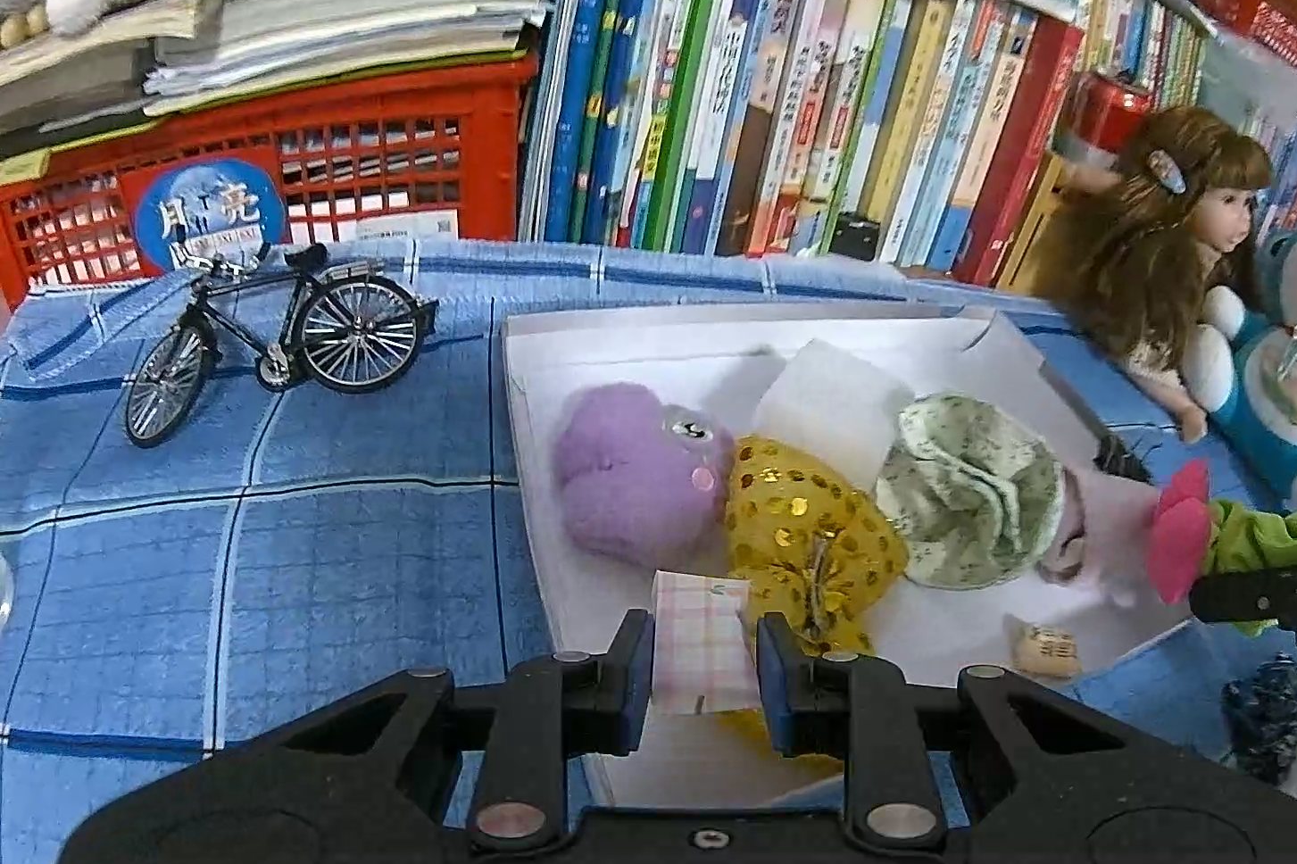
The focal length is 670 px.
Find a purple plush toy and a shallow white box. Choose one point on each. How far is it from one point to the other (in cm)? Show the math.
Purple plush toy: at (642, 469), depth: about 24.1 cm
Shallow white box: at (711, 361), depth: about 32.6 cm
Difference in the image plane: about 5.9 cm
Depth difference = 32.6 - 24.1 = 8.5 cm
Total distance = sqrt(difference in the image plane^2 + depth difference^2) = sqrt(5.9^2 + 8.5^2) = 10.3 cm
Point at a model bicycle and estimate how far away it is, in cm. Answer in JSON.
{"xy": [354, 328], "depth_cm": 29.4}
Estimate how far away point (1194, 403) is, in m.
0.406
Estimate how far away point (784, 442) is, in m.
0.259
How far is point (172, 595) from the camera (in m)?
0.189
